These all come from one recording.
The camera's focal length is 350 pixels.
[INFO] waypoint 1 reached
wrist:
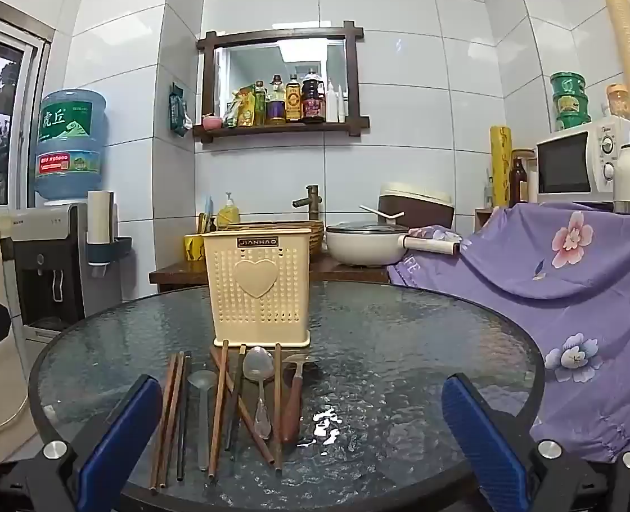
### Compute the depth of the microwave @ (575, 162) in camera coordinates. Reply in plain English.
Somewhere near 83.8 cm.

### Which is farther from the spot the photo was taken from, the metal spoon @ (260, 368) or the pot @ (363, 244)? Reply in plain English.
Probably the pot.

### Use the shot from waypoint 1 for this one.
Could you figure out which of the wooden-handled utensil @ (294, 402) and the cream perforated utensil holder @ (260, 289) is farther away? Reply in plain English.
It's the cream perforated utensil holder.

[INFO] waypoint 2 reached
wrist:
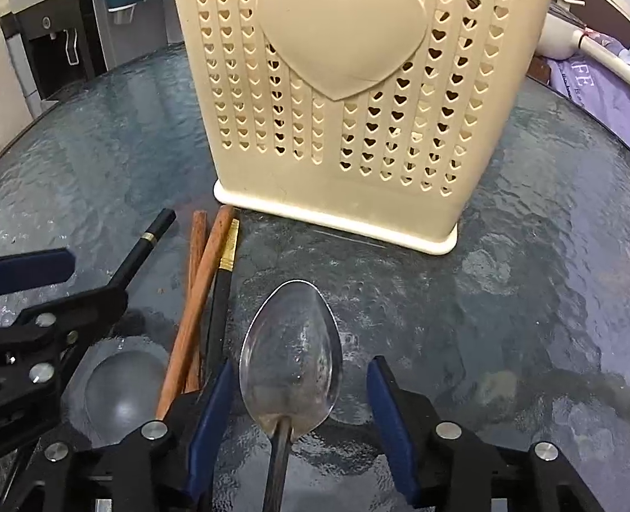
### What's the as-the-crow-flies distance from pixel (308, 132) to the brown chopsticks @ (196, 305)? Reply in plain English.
About 8.4 cm apart.

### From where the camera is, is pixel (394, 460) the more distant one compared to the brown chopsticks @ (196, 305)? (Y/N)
N.

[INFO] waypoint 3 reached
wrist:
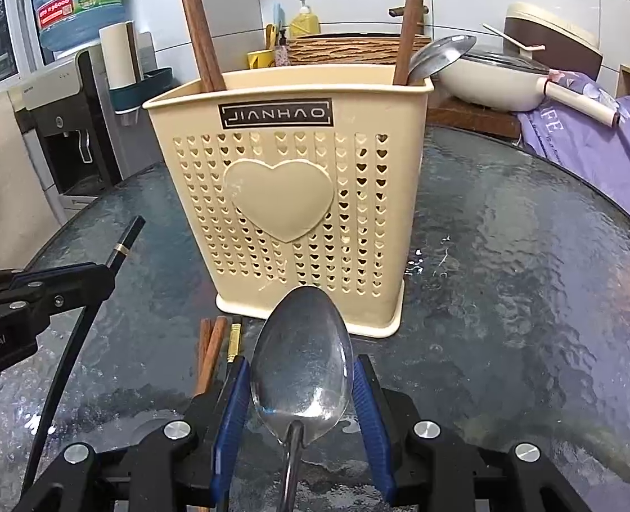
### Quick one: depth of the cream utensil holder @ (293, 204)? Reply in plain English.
Looks like 17.1 cm.

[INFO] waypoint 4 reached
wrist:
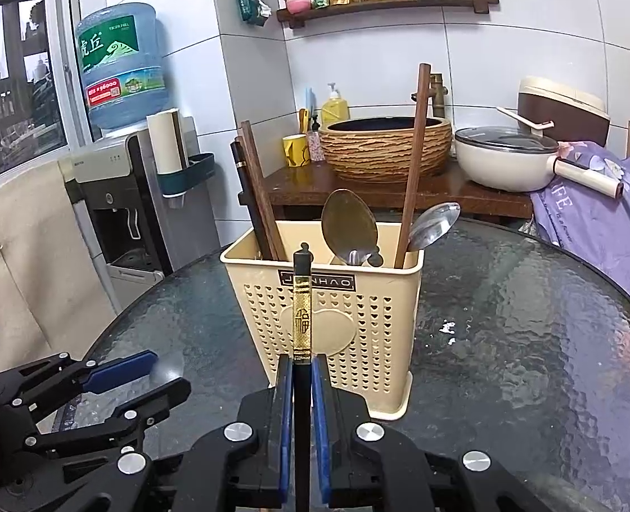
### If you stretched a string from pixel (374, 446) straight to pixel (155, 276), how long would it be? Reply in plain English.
It's about 102.2 cm.

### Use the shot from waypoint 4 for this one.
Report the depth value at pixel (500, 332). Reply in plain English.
35.1 cm.

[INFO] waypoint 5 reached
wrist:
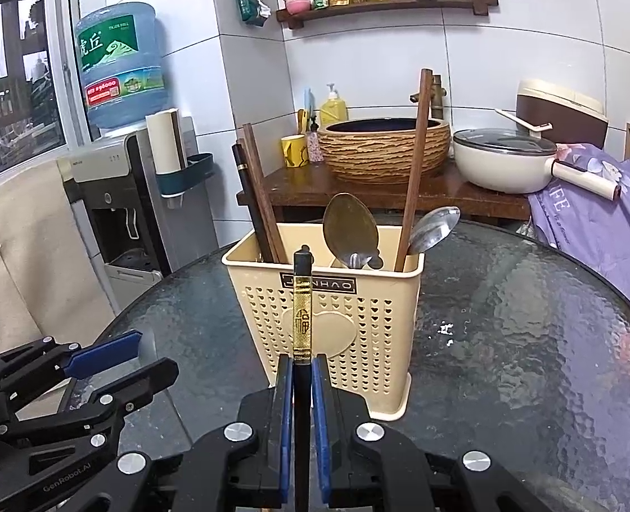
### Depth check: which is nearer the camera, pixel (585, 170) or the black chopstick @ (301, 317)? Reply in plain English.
Should be the black chopstick @ (301, 317).

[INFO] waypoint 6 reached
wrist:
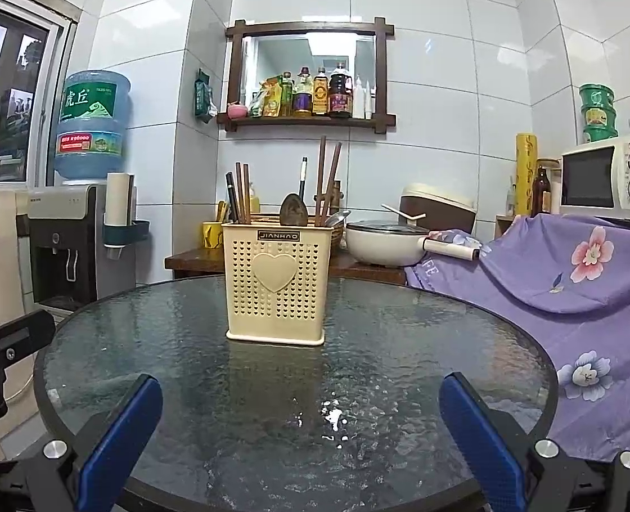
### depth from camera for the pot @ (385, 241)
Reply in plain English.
104.0 cm from the camera.

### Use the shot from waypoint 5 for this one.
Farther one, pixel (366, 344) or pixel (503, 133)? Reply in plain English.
The farther one is pixel (503, 133).

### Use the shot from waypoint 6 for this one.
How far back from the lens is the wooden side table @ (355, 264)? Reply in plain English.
I'd say 113.1 cm.

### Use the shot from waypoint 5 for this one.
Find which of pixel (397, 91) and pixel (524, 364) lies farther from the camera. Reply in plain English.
Pixel (397, 91) is farther.

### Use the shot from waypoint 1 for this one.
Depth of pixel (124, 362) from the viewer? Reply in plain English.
38.7 cm from the camera.

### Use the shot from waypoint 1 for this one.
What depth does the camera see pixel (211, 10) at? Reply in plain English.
It's about 139.6 cm away.

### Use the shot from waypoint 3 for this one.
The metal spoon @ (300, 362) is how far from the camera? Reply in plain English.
11.6 cm.

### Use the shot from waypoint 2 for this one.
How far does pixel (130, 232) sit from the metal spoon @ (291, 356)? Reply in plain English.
Close to 12.0 cm.

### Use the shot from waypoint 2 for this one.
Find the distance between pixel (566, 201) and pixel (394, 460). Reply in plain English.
Close to 23.9 cm.

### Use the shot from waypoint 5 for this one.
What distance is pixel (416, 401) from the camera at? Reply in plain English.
Estimated at 29.4 cm.

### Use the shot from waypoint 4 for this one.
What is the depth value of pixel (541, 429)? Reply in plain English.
Approximately 22.9 cm.

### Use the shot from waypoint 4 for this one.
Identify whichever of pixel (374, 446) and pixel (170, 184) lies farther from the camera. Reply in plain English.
Pixel (170, 184) sits farther back.

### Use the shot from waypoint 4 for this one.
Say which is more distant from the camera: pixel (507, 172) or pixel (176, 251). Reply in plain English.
That would be pixel (176, 251).

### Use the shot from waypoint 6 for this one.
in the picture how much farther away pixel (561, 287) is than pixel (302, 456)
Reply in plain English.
It's 52.5 cm farther away.

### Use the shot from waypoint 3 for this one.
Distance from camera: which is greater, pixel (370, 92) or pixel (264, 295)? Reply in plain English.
Pixel (264, 295) is more distant.

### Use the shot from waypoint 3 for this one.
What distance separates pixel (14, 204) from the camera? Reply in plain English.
Around 73.8 cm.

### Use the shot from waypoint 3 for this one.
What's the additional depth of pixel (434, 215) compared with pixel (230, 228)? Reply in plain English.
Pixel (434, 215) sits 13.7 cm further back.

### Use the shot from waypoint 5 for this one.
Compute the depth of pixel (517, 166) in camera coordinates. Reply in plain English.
Looks like 67.0 cm.

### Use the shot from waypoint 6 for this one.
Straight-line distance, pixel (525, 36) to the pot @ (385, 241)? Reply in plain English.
They're about 139.1 cm apart.

